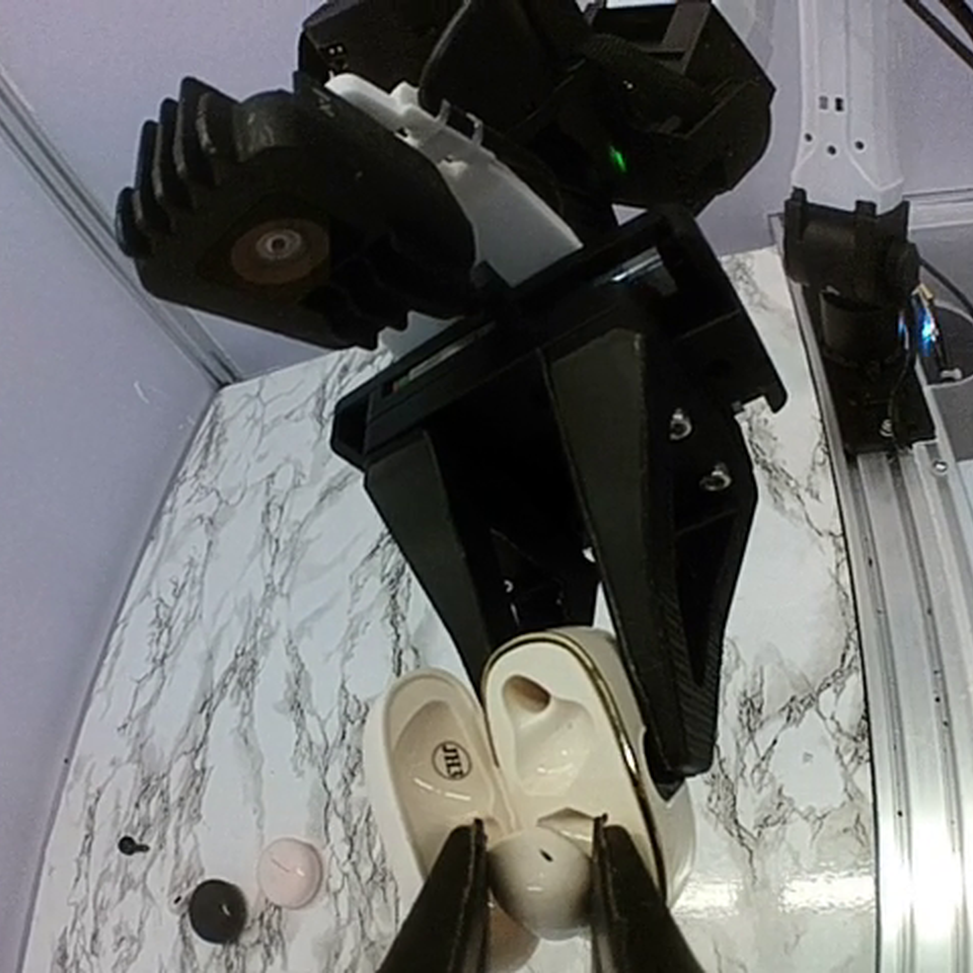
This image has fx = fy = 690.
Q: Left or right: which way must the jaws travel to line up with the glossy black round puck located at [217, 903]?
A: left
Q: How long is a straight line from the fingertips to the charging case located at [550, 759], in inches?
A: 0.6 inches
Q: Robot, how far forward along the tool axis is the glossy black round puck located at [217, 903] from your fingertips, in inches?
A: 6.9 inches
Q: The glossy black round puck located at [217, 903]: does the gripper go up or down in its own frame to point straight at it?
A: down
